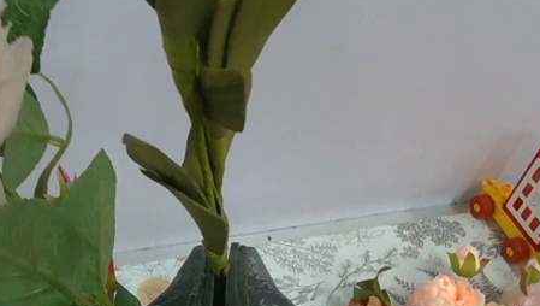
### Kindly provide the distance between the spot at (371,237) and the spot at (499,118).
Options: 7.0 inches | 3.2 inches
7.0 inches

### Kindly provide the distance between the spot at (416,189) and the spot at (420,247).
Options: 2.6 inches | 4.3 inches | 12.2 inches | 7.3 inches
2.6 inches

### Kindly provide the distance between the spot at (408,210) and the spot at (380,296).
Options: 12.9 inches | 6.6 inches
6.6 inches

### Work out how far the spot at (416,189) is from the camera's viewpoint.
Options: 46.5 inches | 23.3 inches
23.3 inches

